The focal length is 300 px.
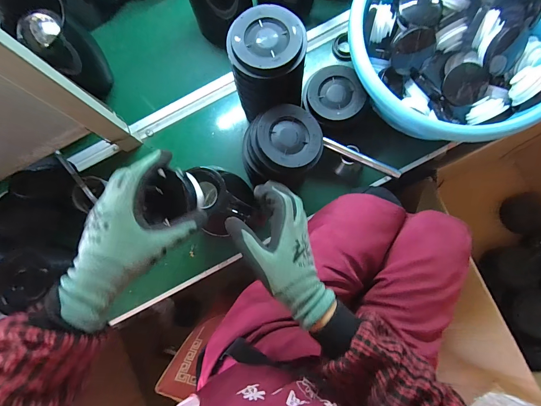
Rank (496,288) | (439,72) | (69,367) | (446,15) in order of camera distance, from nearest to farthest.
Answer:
1. (69,367)
2. (446,15)
3. (439,72)
4. (496,288)

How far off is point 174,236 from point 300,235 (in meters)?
0.145

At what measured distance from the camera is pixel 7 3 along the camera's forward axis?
1.655 ft

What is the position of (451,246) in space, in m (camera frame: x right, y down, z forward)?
(0.293, 0.071, 0.472)

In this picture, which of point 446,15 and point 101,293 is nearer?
point 101,293

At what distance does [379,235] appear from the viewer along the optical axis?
0.507 m

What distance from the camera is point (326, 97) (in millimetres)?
552

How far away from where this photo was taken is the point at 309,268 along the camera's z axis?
1.119ft

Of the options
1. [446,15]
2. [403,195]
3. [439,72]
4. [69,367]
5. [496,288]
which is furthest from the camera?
[496,288]

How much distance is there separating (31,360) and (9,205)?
46.0 centimetres

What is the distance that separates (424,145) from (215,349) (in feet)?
1.751

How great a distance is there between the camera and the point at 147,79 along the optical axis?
68.7cm

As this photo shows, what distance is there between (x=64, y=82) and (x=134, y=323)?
0.997m

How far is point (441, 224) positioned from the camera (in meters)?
0.474

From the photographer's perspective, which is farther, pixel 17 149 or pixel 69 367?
pixel 17 149

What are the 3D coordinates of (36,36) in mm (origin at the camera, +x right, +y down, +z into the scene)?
(-385, -273, 511)

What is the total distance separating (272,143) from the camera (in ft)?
1.586

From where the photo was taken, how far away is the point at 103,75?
0.644 m

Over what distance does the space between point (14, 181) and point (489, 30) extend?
0.903 metres

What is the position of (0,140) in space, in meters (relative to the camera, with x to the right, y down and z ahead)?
(-0.462, -0.105, 0.521)

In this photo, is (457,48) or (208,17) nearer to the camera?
(457,48)

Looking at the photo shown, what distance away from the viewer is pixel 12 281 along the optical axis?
525mm

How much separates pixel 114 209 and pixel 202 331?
451mm
